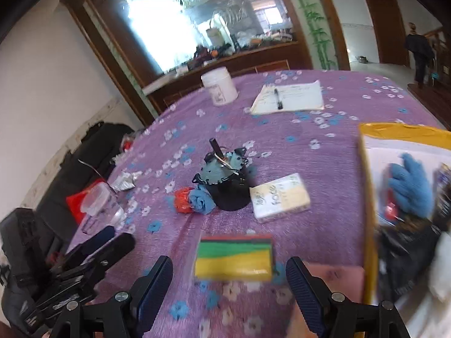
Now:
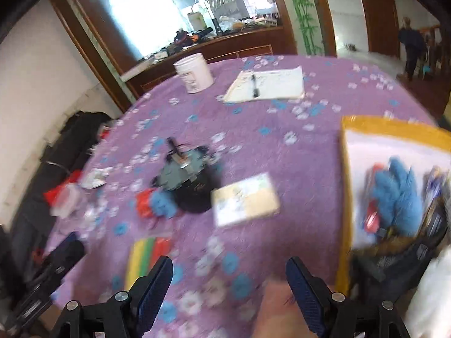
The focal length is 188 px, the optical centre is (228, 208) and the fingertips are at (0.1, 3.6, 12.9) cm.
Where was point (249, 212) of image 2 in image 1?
[284, 206]
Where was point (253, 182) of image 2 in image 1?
[287, 180]
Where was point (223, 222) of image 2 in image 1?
[261, 215]
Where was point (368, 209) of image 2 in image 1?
[387, 200]
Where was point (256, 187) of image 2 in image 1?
[290, 185]
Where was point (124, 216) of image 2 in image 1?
[157, 215]
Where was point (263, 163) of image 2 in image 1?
[292, 166]
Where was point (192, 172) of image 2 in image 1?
[234, 168]
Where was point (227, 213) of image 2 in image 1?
[264, 207]
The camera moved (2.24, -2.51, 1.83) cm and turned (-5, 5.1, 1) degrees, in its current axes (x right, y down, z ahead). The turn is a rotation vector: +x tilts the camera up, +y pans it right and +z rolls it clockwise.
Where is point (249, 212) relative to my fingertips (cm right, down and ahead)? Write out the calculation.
Match in image 1: (284, 206)
Lens distortion: small
With the camera's turn undone = (284, 206) rotated by (5, -5.1, -1) degrees = (266, 189)
Shift in y = 189 - 212 = -23 px
Pixels from centre = 189 - 208 = -19 px
Depth = (focal length * move down - pixels from centre * move ahead) / shift = (188 * (-2.51) - (-19) * 1.83) / (-23) = (-471.88 - (-34.77)) / (-23) = -437.11 / (-23) = 19.0 cm
Right of the camera = (x - centre x) * depth / focal length = (249 - 228) * 19.0 / 188 = 2.1 cm
Down from the camera = (y - centre y) * depth / focal length = (212 - 208) * 19.0 / 188 = 0.4 cm
Offset = (right, down, depth) - fingertips = (2.1, 0.4, 19.0) - (0.1, 3.6, 12.9) = (2.0, -3.2, 6.1) cm
If I closed now, would that point be between the fingertips? no
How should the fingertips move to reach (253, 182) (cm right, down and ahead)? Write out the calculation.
Match in image 1: (287, 180)
Lens distortion: small
With the camera's turn undone = (287, 180) rotated by (5, -5.1, -1) degrees = (269, 163)
Shift in y = 163 - 182 = -19 px
Pixels from centre = 163 - 208 = -45 px
Depth = (focal length * move down - pixels from centre * move ahead) / shift = (188 * (-2.51) - (-45) * 1.83) / (-19) = (-471.88 - (-82.35)) / (-19) = -389.53 / (-19) = 20.5 cm
Right of the camera = (x - centre x) * depth / focal length = (253 - 228) * 20.5 / 188 = 2.7 cm
Down from the camera = (y - centre y) * depth / focal length = (182 - 208) * 20.5 / 188 = -2.8 cm
Offset = (right, down, depth) - fingertips = (2.7, -2.8, 20.5) - (0.1, 3.6, 12.9) = (2.6, -6.4, 7.6) cm
If I closed now, would that point be between the fingertips? no
